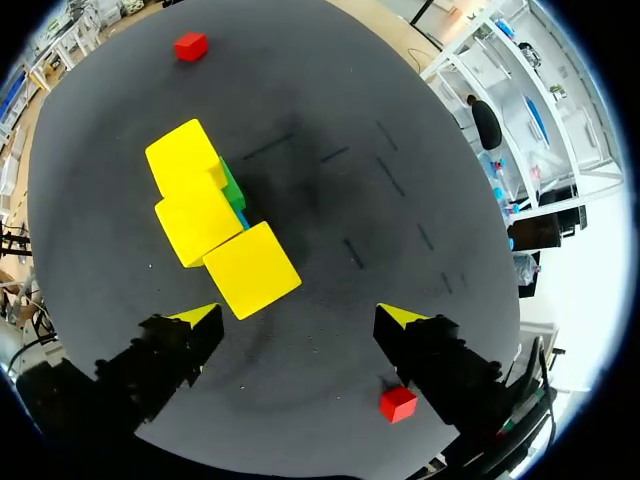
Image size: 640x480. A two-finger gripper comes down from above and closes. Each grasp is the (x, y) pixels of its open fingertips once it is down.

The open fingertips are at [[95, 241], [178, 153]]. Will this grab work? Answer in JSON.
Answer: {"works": false, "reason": "finger_hits_object"}

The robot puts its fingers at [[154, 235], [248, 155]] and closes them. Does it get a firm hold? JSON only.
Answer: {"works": true}

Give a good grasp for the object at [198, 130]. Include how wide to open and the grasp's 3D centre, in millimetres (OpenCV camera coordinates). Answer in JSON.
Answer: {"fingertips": [[174, 255], [251, 200]], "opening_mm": 53, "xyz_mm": [-50, -3, 106]}

